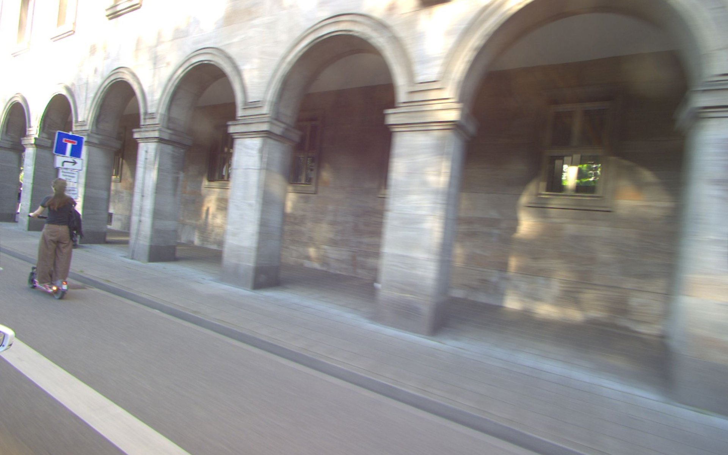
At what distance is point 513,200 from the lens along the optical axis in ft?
26.6

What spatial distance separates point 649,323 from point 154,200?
1077 cm

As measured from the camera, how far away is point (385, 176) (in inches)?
382

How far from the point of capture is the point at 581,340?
5.99 meters

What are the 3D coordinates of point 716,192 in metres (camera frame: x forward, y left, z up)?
(3.81, -3.57, 0.44)

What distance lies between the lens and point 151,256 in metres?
9.10

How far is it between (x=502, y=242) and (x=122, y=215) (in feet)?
52.1

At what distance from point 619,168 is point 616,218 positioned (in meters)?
0.92

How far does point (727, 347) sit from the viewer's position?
3.74m

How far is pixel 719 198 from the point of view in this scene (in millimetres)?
3794

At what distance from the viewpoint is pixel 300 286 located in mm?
8062

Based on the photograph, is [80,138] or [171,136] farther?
[80,138]

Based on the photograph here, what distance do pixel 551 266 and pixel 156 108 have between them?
9626mm

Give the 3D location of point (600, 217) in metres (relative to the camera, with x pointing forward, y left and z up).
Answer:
(7.27, -4.56, 0.38)

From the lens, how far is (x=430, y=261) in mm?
5345

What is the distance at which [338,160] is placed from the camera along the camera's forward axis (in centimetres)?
1052

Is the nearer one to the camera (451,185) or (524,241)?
(451,185)

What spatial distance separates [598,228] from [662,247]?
103 cm

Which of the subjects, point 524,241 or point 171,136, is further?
point 171,136

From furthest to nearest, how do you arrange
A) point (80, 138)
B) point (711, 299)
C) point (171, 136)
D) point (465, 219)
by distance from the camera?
point (80, 138)
point (171, 136)
point (465, 219)
point (711, 299)

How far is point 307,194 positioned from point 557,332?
734 cm

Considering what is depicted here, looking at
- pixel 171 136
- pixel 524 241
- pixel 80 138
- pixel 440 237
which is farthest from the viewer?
pixel 80 138

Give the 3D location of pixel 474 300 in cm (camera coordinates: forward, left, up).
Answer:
(841, -245, -136)
